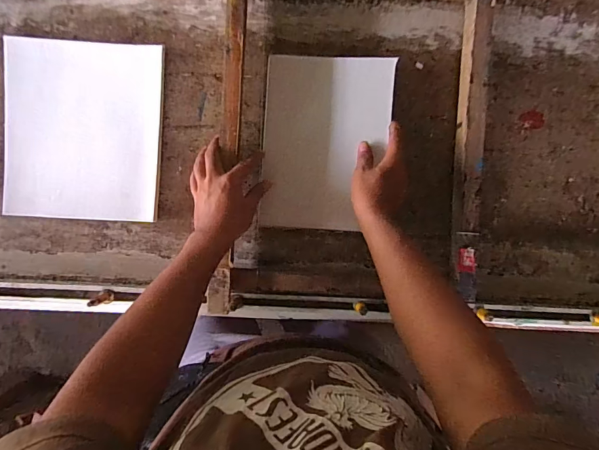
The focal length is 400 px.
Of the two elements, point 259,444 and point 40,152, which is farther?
point 40,152

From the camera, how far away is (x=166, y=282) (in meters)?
0.469

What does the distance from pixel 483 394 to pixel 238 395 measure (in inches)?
9.41

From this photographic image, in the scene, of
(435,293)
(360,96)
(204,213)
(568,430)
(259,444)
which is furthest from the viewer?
(568,430)

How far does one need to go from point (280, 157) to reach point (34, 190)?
0.374 meters

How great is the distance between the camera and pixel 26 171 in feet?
1.952

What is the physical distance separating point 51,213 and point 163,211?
16.5cm

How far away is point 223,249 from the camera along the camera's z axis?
54.5 centimetres

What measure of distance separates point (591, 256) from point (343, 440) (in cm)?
55.1

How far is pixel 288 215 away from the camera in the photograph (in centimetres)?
64.2

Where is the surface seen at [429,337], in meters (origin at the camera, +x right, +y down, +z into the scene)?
(0.145, 0.125, 0.439)

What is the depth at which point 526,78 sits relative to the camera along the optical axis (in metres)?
0.642

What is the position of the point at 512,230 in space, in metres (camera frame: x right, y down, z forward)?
(0.347, 0.009, 0.646)

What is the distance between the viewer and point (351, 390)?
0.419 m

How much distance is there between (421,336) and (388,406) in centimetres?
9.0

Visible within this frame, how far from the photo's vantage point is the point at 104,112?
59.9 cm

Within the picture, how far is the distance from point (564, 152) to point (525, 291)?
23.9 cm

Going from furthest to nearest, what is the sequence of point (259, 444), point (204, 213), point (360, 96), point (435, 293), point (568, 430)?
1. point (568, 430)
2. point (360, 96)
3. point (204, 213)
4. point (435, 293)
5. point (259, 444)

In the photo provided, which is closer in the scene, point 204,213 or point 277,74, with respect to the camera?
point 204,213

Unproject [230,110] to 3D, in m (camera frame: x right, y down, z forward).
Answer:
(-0.102, -0.167, 0.580)

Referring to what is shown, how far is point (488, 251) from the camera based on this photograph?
2.120ft

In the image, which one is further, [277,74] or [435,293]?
[277,74]

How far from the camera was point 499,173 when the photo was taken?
0.650m
